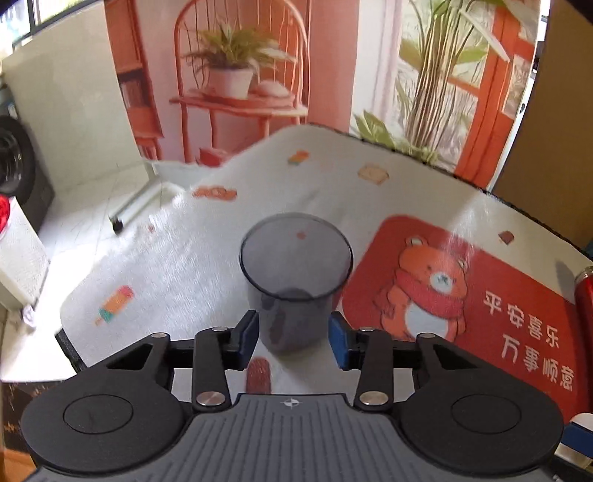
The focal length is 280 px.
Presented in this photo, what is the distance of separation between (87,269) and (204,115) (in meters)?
0.742

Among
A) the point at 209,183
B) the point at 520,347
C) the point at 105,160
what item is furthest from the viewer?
the point at 105,160

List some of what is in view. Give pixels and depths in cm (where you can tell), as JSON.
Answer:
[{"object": "grey translucent cup", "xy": [296, 281]}, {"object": "tabletop", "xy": [178, 259], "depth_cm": 28.0}]

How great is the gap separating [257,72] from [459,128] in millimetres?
508

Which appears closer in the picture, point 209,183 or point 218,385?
point 218,385

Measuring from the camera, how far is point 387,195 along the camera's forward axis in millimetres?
359

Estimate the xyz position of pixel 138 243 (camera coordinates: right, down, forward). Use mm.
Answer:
(-186, -10, 294)

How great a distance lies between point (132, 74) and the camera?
68.9 centimetres

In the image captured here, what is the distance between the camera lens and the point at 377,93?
0.535 m

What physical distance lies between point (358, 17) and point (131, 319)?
0.653 metres

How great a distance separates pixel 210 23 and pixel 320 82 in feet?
1.122

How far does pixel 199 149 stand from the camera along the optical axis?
0.866 metres

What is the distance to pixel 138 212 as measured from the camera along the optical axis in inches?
42.82

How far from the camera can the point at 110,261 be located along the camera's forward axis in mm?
274

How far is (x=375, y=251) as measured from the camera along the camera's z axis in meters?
0.293

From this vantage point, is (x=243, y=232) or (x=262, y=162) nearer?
(x=243, y=232)

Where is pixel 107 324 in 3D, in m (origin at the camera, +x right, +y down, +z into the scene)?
(-0.185, 0.073, 0.223)

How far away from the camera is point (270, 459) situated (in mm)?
41
